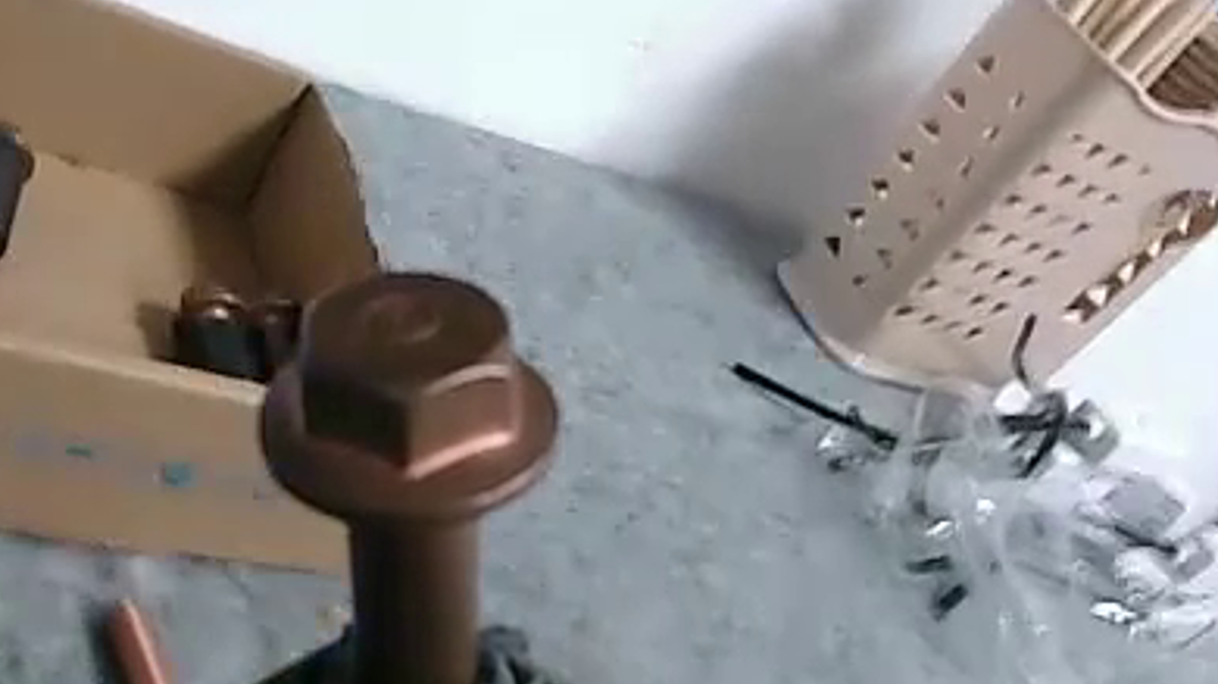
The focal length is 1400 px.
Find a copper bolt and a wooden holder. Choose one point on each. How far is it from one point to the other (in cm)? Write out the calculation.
Copper bolt: pixel (404, 429), depth ≈ 9.3 cm
Wooden holder: pixel (1063, 148), depth ≈ 54.3 cm
Difference in the image plane ≈ 26.1 cm
Depth difference = 54.3 - 9.3 = 45.0 cm
Straight-line distance = √(difference in the image plane² + depth difference²) = √(26.1² + 45.0²) = 52.0 cm
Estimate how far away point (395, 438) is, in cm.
9.4
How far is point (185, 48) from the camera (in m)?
0.391
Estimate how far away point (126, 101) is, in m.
0.397
